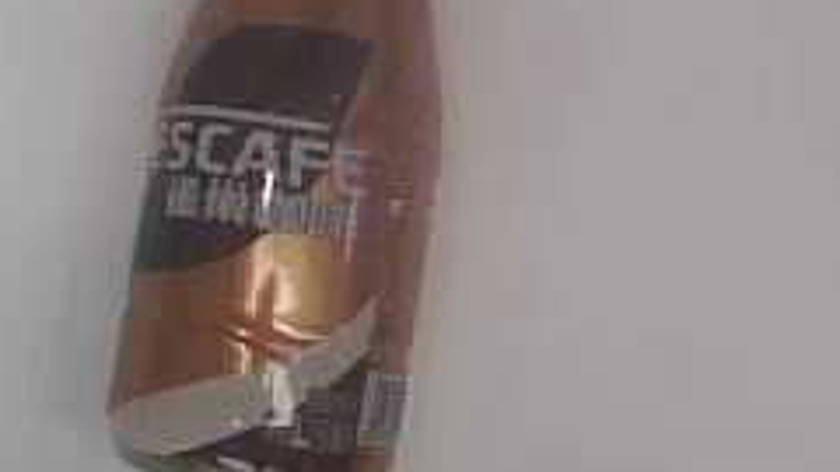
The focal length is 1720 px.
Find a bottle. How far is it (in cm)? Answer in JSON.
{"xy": [295, 138], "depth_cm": 31.4}
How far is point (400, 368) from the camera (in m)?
0.331
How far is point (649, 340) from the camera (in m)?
0.372
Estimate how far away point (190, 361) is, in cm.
31.5
